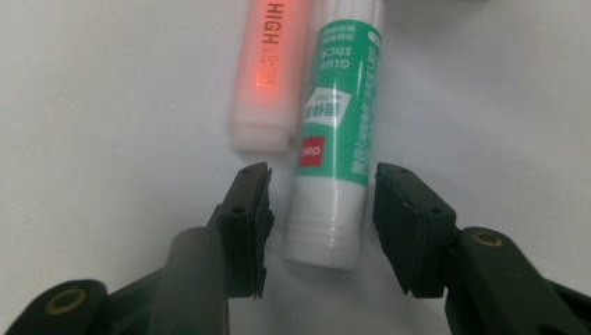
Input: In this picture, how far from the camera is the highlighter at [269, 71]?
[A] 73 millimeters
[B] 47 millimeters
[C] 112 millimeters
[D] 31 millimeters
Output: [C] 112 millimeters
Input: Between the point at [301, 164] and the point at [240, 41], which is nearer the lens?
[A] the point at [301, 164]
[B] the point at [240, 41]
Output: [A] the point at [301, 164]
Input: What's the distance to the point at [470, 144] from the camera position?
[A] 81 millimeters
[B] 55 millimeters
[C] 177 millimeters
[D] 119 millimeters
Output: [D] 119 millimeters
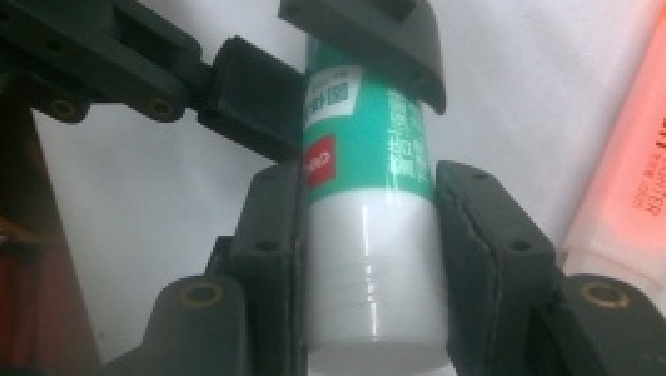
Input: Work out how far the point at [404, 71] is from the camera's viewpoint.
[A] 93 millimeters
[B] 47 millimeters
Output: [A] 93 millimeters
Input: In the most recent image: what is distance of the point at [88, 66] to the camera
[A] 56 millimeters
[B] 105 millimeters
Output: [B] 105 millimeters
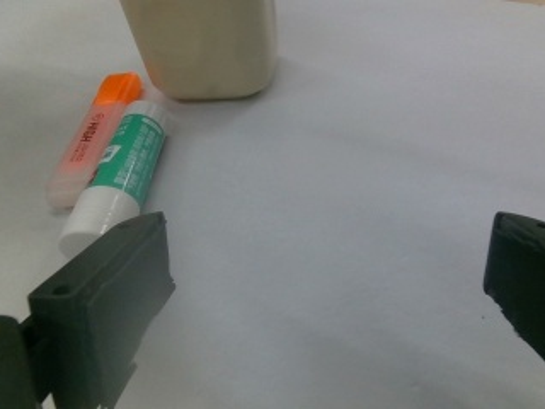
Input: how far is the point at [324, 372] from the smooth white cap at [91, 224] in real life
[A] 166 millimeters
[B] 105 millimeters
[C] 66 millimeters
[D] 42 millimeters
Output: [B] 105 millimeters
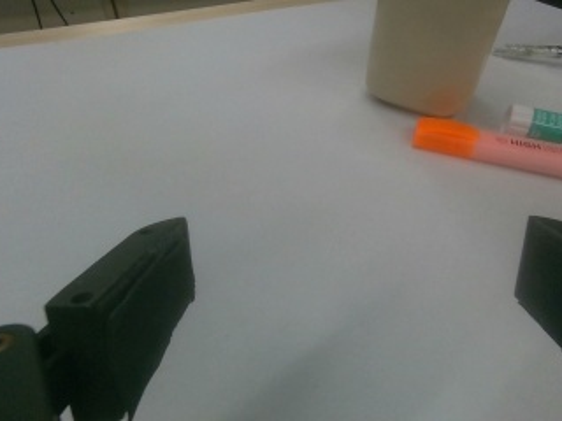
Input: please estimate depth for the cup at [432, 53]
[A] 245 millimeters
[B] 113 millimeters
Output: [A] 245 millimeters
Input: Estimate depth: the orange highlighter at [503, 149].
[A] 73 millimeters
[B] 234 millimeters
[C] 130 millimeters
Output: [B] 234 millimeters
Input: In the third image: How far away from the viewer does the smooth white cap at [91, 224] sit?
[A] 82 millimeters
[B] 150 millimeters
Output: [B] 150 millimeters
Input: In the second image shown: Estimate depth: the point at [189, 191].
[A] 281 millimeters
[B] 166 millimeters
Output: [B] 166 millimeters
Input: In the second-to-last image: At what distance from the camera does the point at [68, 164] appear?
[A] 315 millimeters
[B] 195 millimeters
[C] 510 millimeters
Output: [B] 195 millimeters
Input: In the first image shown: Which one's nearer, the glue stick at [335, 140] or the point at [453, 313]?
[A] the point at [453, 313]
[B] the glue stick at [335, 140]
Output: [A] the point at [453, 313]
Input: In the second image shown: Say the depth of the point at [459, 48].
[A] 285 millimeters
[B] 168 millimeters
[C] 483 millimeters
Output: [B] 168 millimeters
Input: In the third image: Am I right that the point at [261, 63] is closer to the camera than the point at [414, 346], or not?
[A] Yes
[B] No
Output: [B] No
